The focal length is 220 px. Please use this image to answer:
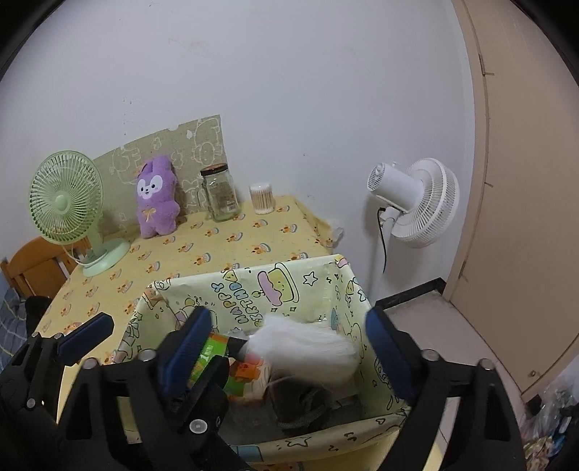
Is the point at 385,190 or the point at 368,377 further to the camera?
the point at 385,190

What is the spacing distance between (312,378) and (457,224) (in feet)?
3.777

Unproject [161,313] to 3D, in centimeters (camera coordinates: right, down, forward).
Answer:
(-12.6, 6.3, 19.1)

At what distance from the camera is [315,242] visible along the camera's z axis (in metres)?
0.418

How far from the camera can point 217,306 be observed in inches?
8.13

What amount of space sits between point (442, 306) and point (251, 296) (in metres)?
1.317

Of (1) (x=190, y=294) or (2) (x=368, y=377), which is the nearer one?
(2) (x=368, y=377)

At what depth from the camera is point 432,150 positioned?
68.8cm

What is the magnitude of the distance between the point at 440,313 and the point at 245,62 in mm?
1458

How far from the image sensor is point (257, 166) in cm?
62.4

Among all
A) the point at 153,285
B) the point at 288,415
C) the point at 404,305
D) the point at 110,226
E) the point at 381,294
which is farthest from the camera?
the point at 404,305

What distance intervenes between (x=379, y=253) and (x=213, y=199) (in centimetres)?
69.5

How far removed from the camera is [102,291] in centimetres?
35.2

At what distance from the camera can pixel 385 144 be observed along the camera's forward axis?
0.654m

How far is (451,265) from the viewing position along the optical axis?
1032mm

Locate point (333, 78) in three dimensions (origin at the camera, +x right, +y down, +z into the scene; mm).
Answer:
(136, -517, 518)

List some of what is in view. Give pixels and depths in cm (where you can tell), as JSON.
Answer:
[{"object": "tissue pack", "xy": [206, 355]}, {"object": "blurred towel", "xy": [308, 347], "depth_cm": 13.8}, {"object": "white fan", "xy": [415, 202], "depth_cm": 55.7}]

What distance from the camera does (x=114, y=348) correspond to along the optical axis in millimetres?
232
